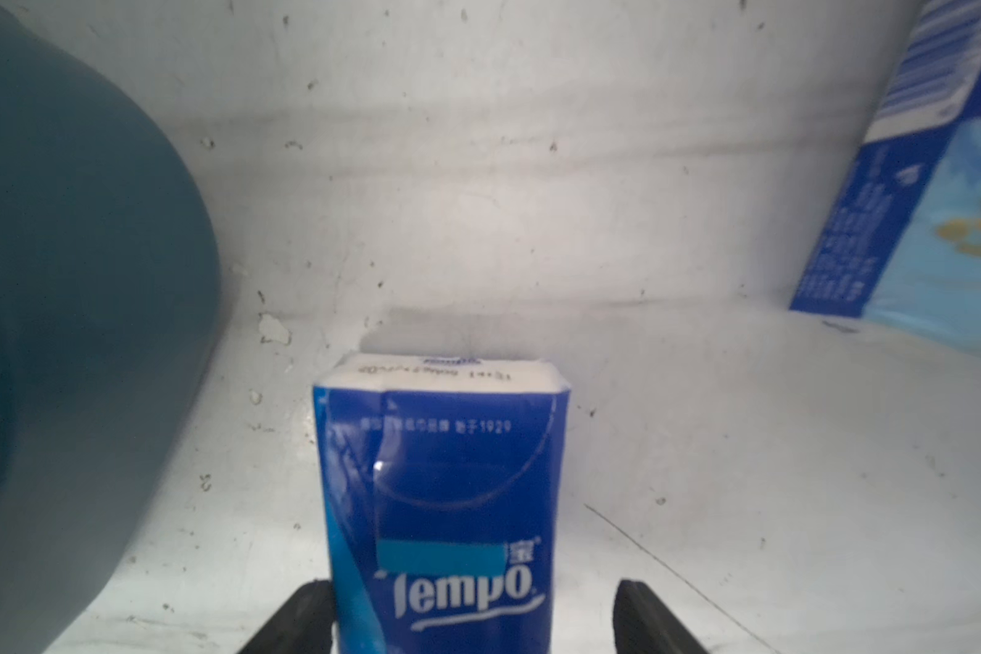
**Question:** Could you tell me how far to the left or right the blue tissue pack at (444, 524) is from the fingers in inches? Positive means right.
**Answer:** -0.3

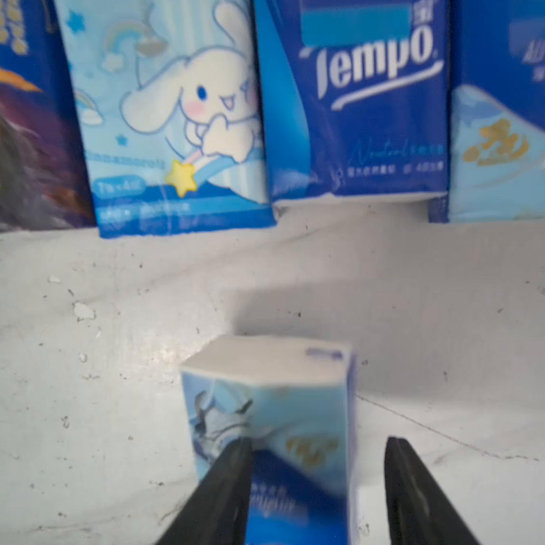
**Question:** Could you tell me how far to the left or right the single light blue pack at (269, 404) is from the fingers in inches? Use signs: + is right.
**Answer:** -0.6

